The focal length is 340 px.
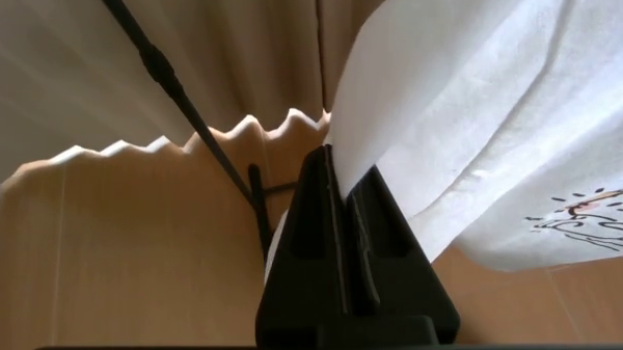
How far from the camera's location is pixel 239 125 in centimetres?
143.0

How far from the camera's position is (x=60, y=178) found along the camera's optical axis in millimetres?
1422

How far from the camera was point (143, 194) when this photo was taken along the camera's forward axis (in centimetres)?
135.6

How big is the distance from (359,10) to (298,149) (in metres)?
0.569

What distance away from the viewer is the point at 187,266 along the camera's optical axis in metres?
1.223

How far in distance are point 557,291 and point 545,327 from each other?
12.7 centimetres

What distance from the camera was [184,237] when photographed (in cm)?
126.8

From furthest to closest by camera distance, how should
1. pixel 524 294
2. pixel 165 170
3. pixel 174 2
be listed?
1. pixel 165 170
2. pixel 524 294
3. pixel 174 2

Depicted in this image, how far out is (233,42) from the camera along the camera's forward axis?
1002 millimetres

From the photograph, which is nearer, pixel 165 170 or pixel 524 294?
pixel 524 294

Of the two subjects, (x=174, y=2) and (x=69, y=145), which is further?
(x=69, y=145)

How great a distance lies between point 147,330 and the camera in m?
1.135

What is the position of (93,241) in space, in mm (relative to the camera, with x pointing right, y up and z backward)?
(-843, -258, -1298)

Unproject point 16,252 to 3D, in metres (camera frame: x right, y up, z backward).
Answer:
(-1.157, -0.305, -1.307)

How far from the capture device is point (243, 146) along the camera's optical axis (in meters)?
1.391

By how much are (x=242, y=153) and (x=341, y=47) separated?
22.54 inches

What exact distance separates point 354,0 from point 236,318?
106.9 centimetres

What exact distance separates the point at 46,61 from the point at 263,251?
85.2 centimetres

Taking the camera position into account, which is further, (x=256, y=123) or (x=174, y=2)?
(x=256, y=123)

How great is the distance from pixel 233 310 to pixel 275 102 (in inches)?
30.09

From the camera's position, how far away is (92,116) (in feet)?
3.838

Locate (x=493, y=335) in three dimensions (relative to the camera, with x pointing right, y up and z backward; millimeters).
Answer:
(583, -515, -1067)

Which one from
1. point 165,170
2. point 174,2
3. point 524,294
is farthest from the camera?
point 165,170
